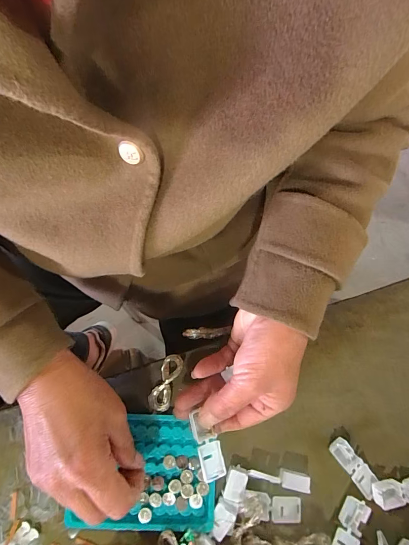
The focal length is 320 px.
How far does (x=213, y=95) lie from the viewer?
174mm

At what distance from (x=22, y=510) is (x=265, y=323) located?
27.2 centimetres

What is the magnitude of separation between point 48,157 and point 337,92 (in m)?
0.155

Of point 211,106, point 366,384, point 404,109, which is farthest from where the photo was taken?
point 366,384

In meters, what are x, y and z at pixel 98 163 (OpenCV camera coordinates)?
(-0.064, -0.067, 0.192)

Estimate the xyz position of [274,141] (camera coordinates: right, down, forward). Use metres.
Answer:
(0.037, -0.070, 0.168)

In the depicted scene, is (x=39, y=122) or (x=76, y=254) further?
(x=76, y=254)

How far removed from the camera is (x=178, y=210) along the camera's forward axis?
201 mm

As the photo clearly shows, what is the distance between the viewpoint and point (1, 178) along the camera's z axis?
6.90 inches

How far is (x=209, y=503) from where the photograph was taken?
28.1 centimetres

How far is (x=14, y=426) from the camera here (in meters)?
0.296

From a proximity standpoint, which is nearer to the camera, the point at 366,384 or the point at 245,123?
the point at 245,123

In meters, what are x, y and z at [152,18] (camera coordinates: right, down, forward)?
(-0.023, -0.114, 0.142)

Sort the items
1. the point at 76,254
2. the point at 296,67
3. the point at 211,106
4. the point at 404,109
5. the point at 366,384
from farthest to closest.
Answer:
the point at 366,384 > the point at 404,109 > the point at 76,254 > the point at 211,106 > the point at 296,67

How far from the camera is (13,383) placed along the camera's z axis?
0.235 m

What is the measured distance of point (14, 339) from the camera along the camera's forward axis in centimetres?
23.6

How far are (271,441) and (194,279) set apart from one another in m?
0.199

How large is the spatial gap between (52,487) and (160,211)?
206mm

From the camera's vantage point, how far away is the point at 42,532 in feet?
0.910

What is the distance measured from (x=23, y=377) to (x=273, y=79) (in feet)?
0.835

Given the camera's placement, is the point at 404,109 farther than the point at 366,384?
No

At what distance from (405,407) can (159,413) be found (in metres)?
0.240

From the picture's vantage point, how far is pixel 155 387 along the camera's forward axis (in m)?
0.303
